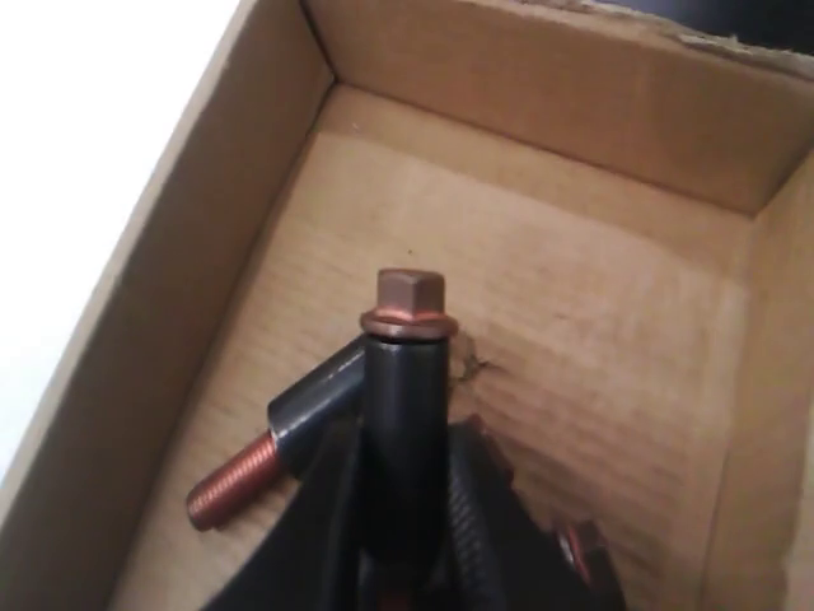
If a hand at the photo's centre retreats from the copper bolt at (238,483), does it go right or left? Right
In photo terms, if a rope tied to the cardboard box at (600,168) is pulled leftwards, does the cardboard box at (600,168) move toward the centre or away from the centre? Toward the centre
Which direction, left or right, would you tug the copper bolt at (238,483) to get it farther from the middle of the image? Left
